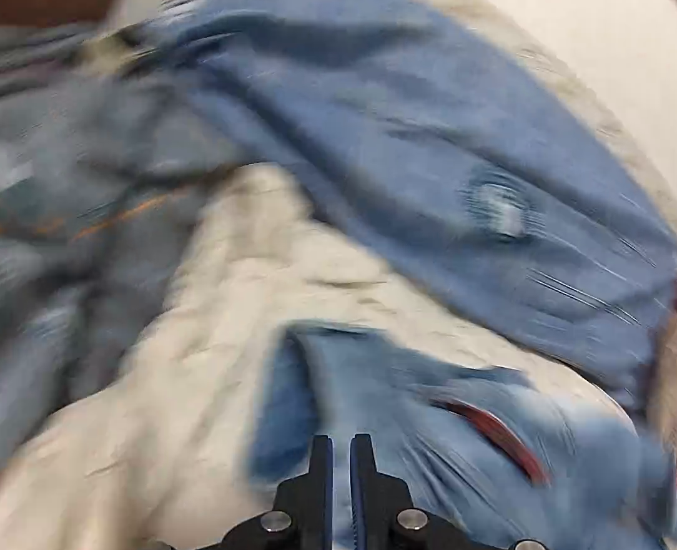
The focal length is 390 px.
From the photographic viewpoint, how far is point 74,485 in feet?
0.316

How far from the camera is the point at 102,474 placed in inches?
4.21

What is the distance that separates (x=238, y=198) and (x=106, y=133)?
0.187 meters

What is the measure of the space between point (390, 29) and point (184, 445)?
0.559 m

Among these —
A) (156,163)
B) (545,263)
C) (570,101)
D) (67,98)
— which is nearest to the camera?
(67,98)

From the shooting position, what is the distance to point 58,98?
7.41 inches

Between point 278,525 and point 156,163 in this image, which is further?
point 156,163

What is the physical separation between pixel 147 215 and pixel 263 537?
231mm

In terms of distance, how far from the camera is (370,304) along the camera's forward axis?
44.5 centimetres

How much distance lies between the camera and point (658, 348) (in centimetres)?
61.9

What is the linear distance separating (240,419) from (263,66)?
43.3 cm

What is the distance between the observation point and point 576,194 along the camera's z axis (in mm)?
582

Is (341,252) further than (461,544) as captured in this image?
Yes

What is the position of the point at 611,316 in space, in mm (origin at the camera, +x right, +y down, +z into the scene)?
(555, 57, 636)

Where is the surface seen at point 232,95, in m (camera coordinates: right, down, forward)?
(-0.127, -0.227, 0.427)

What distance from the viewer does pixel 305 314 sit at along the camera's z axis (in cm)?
36.4

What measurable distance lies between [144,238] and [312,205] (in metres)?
0.260

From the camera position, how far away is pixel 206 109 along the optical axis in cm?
42.0

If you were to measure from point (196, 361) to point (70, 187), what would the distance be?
139 mm

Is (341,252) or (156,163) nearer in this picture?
(156,163)

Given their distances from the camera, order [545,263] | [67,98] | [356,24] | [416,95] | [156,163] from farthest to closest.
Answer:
[545,263], [416,95], [356,24], [156,163], [67,98]

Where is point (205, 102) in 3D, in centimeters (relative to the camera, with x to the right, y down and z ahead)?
(-16.0, -22.1, 42.1)

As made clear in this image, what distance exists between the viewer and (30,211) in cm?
14.0
